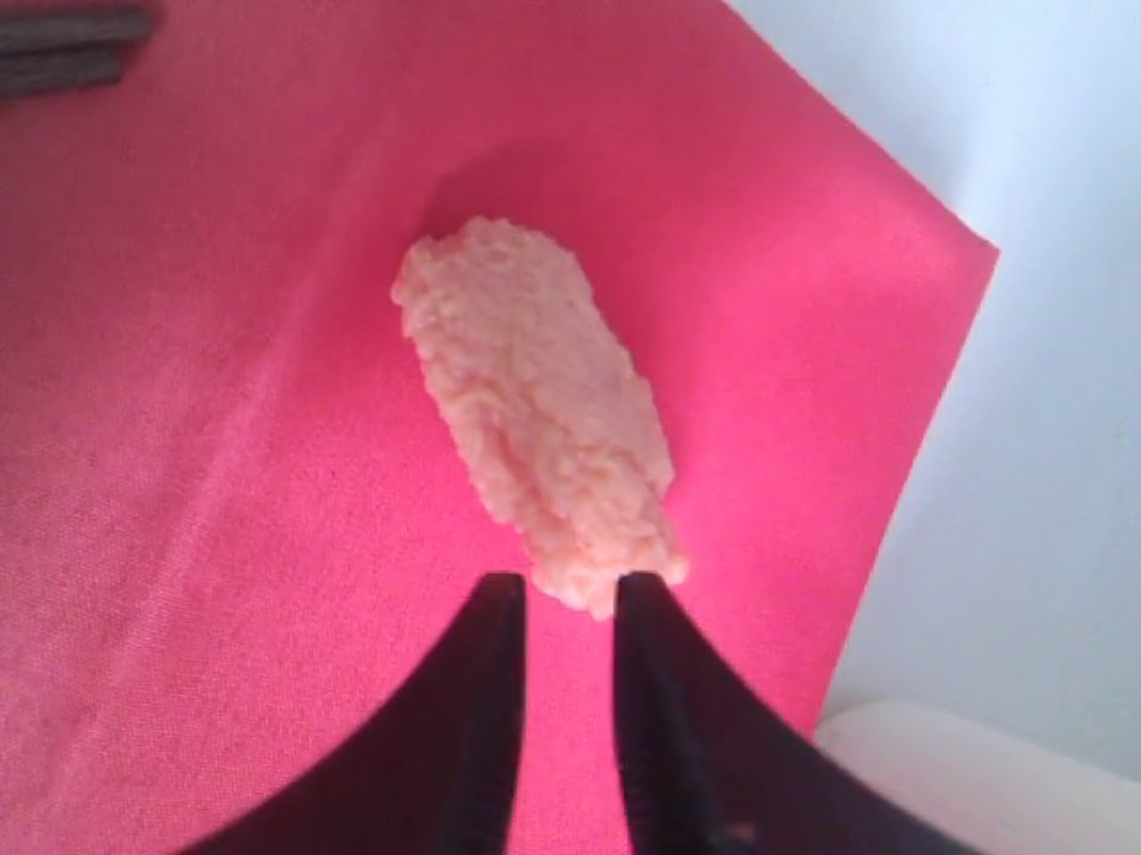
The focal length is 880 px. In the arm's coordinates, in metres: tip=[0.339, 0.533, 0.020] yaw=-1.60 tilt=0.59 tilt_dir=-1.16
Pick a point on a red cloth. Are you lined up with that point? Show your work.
Red cloth: at (246, 529)
Where the gripper would land: (449, 553)
Error right in the image ≈ -0.032 m
Error up in the image ≈ 0.008 m
Image right, in the arm's axes = (cos(yaw), sin(yaw)) = (cos(-1.60), sin(-1.60)) = (-0.029, -1.000)
Image up, in the arm's axes = (-sin(yaw), cos(yaw)) = (1.000, -0.029)
Move = error right × image right + error up × image up = -0.032 × (-0.029, -1.000) + 0.008 × (1.000, -0.029) = (0.009, 0.032) m
Target = tip + move = (0.339, 0.533) + (0.009, 0.032) = (0.348, 0.565) m
Distance to move = √(0.009² + 0.032²) = 0.033 m
Lined up (within 0.02 m)? 0.033 ≥ 0.02, so no
